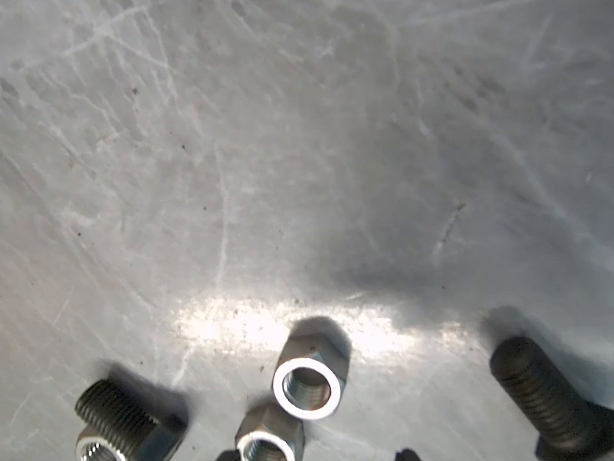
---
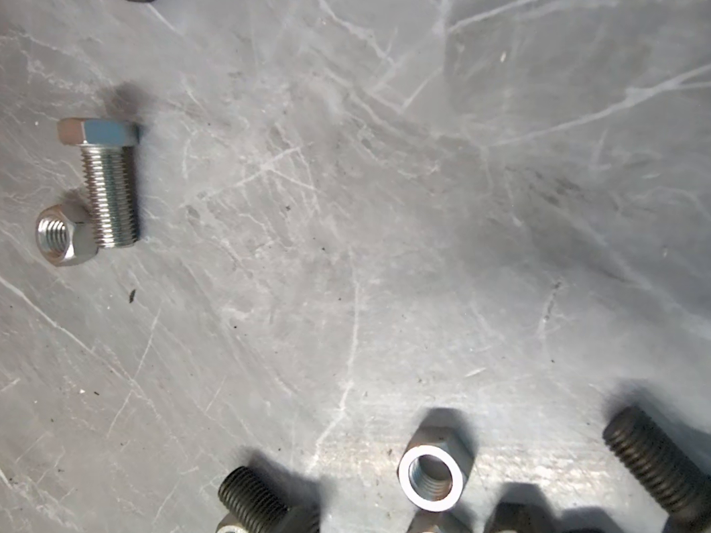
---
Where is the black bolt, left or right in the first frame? left
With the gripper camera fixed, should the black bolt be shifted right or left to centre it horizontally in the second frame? right
